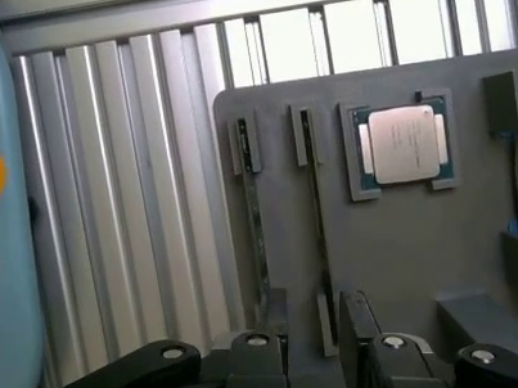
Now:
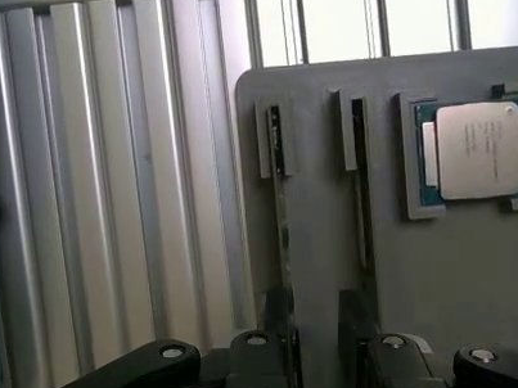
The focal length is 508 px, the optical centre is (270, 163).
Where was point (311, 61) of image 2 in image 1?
[271, 80]
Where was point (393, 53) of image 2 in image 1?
[336, 71]
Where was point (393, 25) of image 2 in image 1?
[335, 48]
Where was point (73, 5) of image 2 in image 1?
[83, 48]
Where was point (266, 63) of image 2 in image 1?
[237, 84]
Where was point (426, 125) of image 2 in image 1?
[361, 127]
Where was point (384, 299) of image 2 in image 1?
[339, 265]
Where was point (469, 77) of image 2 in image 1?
[395, 87]
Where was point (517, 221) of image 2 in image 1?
[439, 198]
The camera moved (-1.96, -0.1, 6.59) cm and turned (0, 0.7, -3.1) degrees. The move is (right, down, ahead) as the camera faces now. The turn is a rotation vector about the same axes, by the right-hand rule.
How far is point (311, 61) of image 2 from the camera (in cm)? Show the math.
Match in image 1: (271, 80)
Lens distortion: small
With the camera's turn undone = (271, 80) rotated by (0, -0.7, 3.1) degrees = (269, 80)
Disparity in x = 269 - 311 = -42 px
Pixels from centre = 269 - 270 = -1 px
Depth = (focal length × move right - pixels from centre × move ahead) / disparity = (508 × (-1.96) - (-1) × 6.59) / (-42) = (-995.68 - (-6.59)) / (-42) = -989.09 / (-42) = 23.5 cm
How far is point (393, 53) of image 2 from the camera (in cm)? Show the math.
Match in image 1: (336, 71)
Lens distortion: small
With the camera's turn undone = (336, 71) rotated by (0, -0.7, 3.1) degrees = (335, 75)
Disparity in x = 335 - 393 = -58 px
Pixels from centre = 335 - 270 = 65 px
Depth = (focal length × move right - pixels from centre × move ahead) / disparity = (508 × (-1.96) - 65 × 6.59) / (-58) = (-995.68 - 428.35) / (-58) = -1424.03 / (-58) = 24.6 cm
